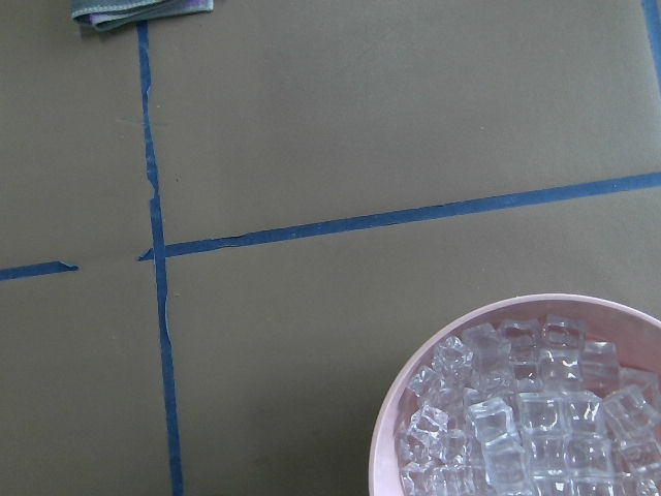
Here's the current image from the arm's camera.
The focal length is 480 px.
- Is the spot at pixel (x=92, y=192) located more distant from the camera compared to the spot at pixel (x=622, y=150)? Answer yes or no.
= yes
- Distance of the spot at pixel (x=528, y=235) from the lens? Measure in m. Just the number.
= 0.357
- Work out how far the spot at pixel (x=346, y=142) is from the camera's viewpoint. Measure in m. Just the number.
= 0.384
